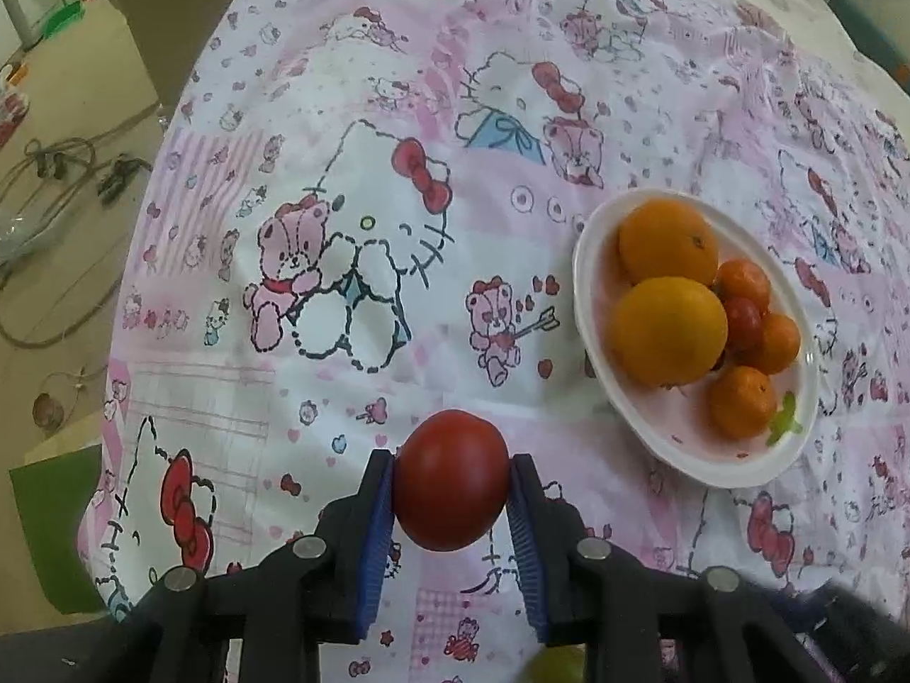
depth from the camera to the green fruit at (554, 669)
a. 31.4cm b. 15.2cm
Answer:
b
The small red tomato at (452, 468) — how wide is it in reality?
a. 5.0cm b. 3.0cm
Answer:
b
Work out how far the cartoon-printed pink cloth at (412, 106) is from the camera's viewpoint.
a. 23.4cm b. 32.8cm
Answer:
a
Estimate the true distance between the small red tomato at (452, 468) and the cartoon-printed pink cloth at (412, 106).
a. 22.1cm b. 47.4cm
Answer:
a
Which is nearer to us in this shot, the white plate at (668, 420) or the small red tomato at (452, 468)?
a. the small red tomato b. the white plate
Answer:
a
